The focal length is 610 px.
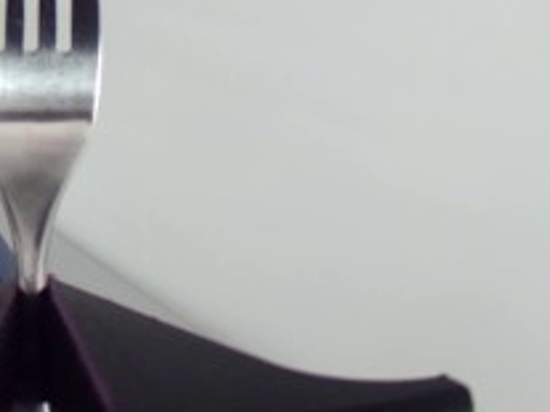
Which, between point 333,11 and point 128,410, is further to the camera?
point 333,11

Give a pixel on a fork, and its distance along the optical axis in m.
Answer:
(27, 86), 0.090 m

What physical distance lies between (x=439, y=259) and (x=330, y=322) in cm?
12.5

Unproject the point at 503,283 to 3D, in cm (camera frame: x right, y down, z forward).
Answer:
(24.1, 8.1, 59.1)

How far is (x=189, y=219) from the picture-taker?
608mm

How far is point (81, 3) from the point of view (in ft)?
0.300

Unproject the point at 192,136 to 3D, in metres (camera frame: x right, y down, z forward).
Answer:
(-0.083, -0.069, 0.604)

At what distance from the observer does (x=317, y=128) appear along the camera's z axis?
0.594 m

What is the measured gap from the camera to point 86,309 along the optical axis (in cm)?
8.1

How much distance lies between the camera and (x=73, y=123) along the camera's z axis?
9.3cm

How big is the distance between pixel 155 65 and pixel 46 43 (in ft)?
1.743

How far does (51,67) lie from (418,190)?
534 millimetres

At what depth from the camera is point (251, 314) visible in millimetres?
616

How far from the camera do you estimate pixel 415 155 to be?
1.939 ft

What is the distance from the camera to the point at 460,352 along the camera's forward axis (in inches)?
21.38

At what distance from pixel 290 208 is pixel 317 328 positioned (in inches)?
4.87

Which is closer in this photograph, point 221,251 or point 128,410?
point 128,410
